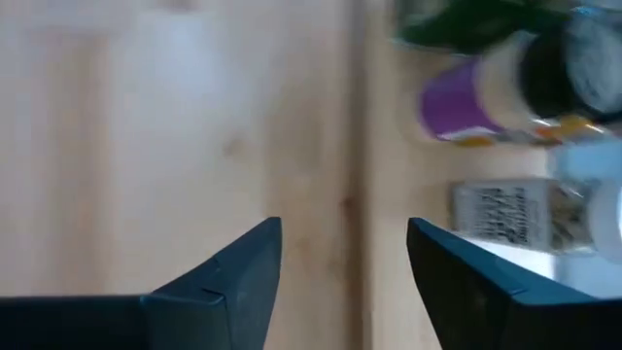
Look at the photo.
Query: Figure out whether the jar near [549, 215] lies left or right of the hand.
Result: right
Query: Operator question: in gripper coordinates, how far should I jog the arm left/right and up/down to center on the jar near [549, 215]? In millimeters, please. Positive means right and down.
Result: 116, 23
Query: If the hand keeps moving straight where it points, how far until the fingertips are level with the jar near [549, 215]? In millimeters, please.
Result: 56
